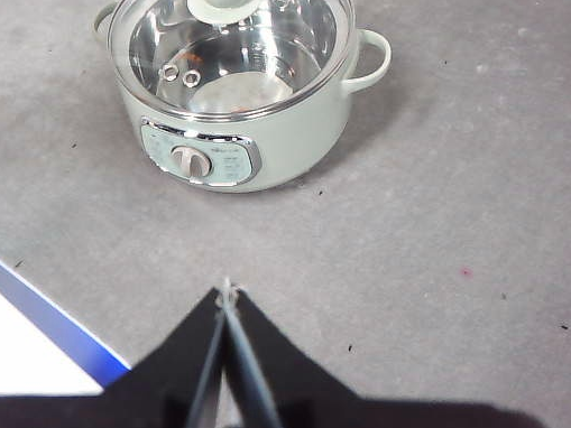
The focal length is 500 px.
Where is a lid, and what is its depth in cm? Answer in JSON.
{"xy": [228, 35], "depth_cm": 56.8}
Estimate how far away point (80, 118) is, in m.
0.628
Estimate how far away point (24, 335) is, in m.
0.490
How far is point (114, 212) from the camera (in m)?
0.554
